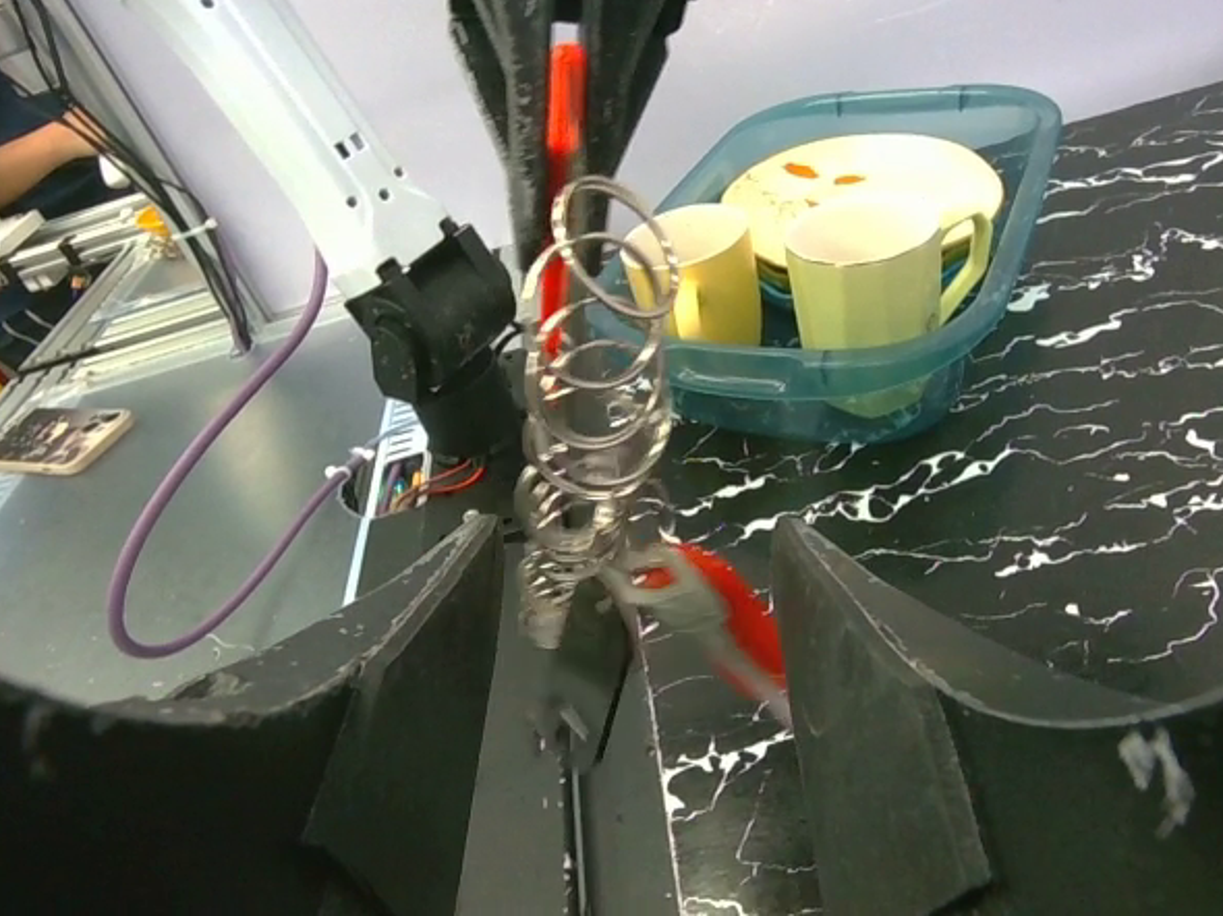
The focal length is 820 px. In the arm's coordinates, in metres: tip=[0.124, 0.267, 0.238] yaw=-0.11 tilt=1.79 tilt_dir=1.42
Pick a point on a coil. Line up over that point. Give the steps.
Coil: at (602, 417)
Where the gripper would land: (634, 533)
Error right in the picture ~ -0.003 m
Error up in the picture ~ 0.014 m
Picture right, in the arm's axes = (cos(yaw), sin(yaw)) = (cos(-0.11), sin(-0.11)) = (0.994, -0.110)
Picture up, in the arm's axes = (-sin(yaw), cos(yaw)) = (0.110, 0.994)
Move = error right * picture right + error up * picture up = -0.003 * (0.994, -0.110) + 0.014 * (0.110, 0.994) = (-0.001, 0.014) m
Goal = tip + move = (0.124, 0.267) + (-0.001, 0.014) = (0.123, 0.281) m
Length of the move = sqrt((-0.001)**2 + 0.014**2) = 0.014 m
Lined up before moving (within 0.02 m)? 0.014 < 0.02, so yes
